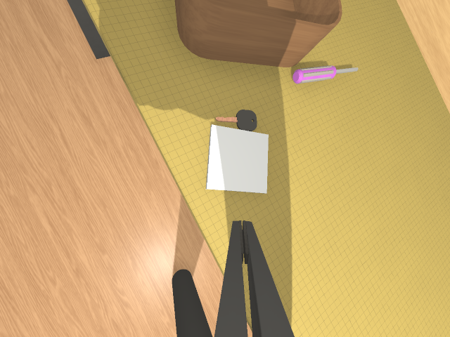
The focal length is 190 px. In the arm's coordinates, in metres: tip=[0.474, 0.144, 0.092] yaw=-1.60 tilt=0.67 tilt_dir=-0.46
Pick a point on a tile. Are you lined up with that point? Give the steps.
Tile: at (237, 160)
Spot straight below the gripper: (206, 211)
Gap right in the image ≈ 0.035 m
Gap up in the image ≈ 0.062 m
Image right, in the arm's axes = (cos(yaw), sin(yaw)) = (cos(-1.60), sin(-1.60)) = (-0.029, -1.000)
Image up, in the arm's axes = (-sin(yaw), cos(yaw)) = (1.000, -0.029)
Move = gap right · image right + gap up · image up = 0.035 · (-0.029, -1.000) + 0.062 · (1.000, -0.029) = (0.061, -0.037) m
New position = tip + move = (0.474, 0.144) + (0.061, -0.037) = (0.535, 0.107) m
Distance to move = √(0.061² + (-0.037)²) = 0.071 m
Lined up (within 0.02 m)? 0.071 ≥ 0.02, so no
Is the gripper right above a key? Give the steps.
Key: at (242, 120)
Spot straight below the gripper: (206, 211)
Gap right in the image ≈ 0.042 m
Gap up in the image ≈ 0.115 m
Image right, in the arm's axes = (cos(yaw), sin(yaw)) = (cos(-1.60), sin(-1.60)) = (-0.029, -1.000)
Image up, in the arm's axes = (-sin(yaw), cos(yaw)) = (1.000, -0.029)
Move = gap right · image right + gap up · image up = 0.042 · (-0.029, -1.000) + 0.115 · (1.000, -0.029) = (0.114, -0.045) m
New position = tip + move = (0.474, 0.144) + (0.114, -0.045) = (0.588, 0.099) m
Distance to move = √(0.114² + (-0.045)²) = 0.123 m
Lined up (within 0.02 m)? 0.123 ≥ 0.02, so no
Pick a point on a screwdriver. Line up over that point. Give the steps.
Screwdriver: at (318, 74)
Spot straight below the gripper: (206, 211)
Gap right in the image ≈ 0.151 m
Gap up in the image ≈ 0.197 m
Image right, in the arm's axes = (cos(yaw), sin(yaw)) = (cos(-1.60), sin(-1.60)) = (-0.029, -1.000)
Image up, in the arm's axes = (-sin(yaw), cos(yaw)) = (1.000, -0.029)
Move = gap right · image right + gap up · image up = 0.151 · (-0.029, -1.000) + 0.197 · (1.000, -0.029) = (0.193, -0.157) m
New position = tip + move = (0.474, 0.144) + (0.193, -0.157) = (0.667, -0.013) m
Distance to move = √(0.193² + (-0.157)²) = 0.249 m
Lined up before the move (within 0.02 m)? 0.249 ≥ 0.02, so no
